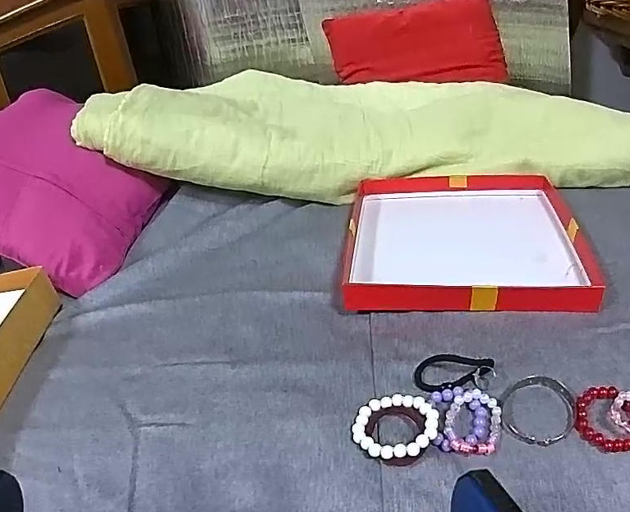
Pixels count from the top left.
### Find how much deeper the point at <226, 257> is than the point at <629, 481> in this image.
12.9 inches

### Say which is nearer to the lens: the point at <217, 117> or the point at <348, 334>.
the point at <348, 334>

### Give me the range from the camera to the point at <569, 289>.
17.5 inches

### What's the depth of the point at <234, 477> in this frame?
13.8 inches

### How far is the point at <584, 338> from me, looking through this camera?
16.5 inches

